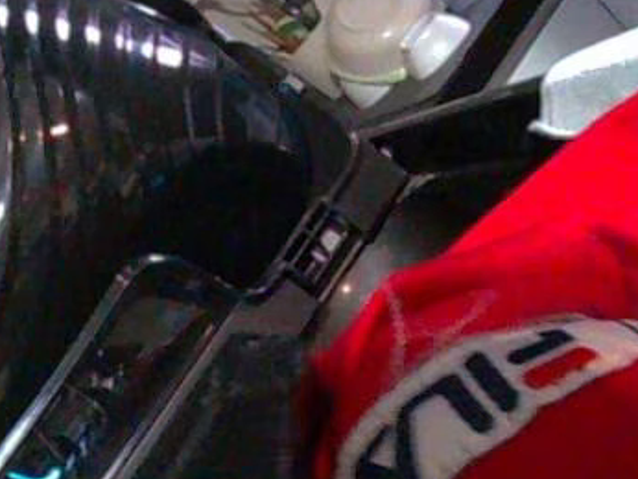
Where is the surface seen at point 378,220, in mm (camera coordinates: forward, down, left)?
(403, -10, -31)

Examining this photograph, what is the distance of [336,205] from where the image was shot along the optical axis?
0.397 meters

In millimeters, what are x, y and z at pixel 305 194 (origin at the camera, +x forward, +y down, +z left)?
(399, -23, 8)

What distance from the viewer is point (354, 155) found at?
15.72 inches

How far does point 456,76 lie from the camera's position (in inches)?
30.27

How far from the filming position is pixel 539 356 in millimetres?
70

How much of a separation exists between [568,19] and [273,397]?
2.465 feet

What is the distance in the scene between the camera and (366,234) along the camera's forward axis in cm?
40.0

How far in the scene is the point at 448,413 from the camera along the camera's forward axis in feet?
0.219

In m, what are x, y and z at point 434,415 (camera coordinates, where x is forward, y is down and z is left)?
(0.067, 0.016, -0.010)

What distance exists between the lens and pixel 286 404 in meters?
0.066

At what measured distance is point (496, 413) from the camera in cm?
6.6

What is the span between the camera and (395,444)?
0.067 meters
